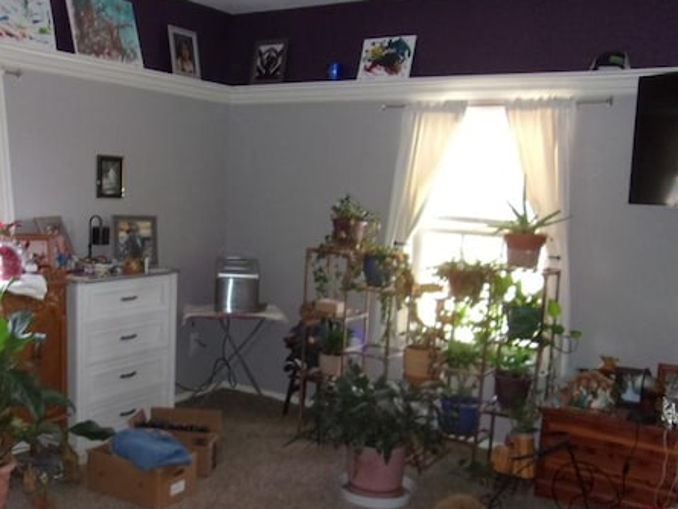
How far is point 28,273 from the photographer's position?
3508mm

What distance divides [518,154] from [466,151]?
1.21ft

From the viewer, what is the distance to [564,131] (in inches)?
161

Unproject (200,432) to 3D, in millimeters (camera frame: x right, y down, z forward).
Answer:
(-718, 919, 3833)

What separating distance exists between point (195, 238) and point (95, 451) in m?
1.93

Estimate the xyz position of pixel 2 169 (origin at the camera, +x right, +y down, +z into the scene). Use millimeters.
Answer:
(-1672, -420, 3694)

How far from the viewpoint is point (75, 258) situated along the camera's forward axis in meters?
4.08

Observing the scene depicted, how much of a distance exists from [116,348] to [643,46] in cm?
316

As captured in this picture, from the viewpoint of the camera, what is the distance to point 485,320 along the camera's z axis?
391cm

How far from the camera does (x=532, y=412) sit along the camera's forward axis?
3.89 meters

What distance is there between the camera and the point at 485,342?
388 cm

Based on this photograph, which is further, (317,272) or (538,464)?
(317,272)

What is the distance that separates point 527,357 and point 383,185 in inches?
54.9

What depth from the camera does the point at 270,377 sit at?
17.1 ft

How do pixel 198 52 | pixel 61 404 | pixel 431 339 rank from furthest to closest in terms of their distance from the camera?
pixel 198 52 > pixel 431 339 > pixel 61 404

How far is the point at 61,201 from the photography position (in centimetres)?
409

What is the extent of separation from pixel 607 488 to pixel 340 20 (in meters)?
3.15

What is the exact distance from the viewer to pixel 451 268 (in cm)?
394

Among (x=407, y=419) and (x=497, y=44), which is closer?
(x=407, y=419)

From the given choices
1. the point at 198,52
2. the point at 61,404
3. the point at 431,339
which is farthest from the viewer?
the point at 198,52

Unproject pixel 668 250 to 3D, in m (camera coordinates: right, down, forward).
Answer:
(1.68, -0.02, 3.95)

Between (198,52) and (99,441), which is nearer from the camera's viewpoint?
(99,441)

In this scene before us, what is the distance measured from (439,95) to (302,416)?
2.03 metres
